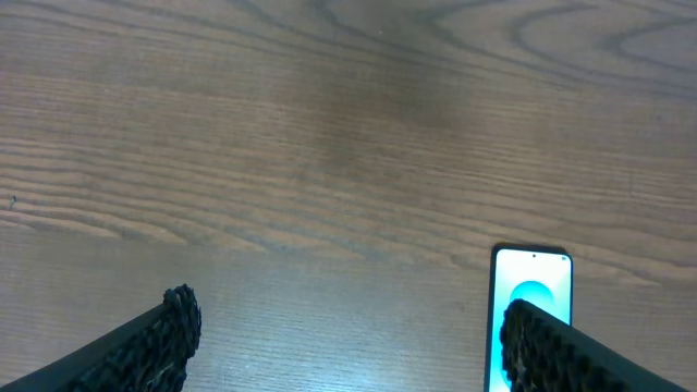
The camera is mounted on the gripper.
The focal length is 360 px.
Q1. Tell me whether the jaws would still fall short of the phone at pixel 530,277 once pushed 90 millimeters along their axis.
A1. Yes

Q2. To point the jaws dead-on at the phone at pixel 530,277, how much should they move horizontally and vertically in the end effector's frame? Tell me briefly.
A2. Move the gripper 166 millimeters right and 138 millimeters down.

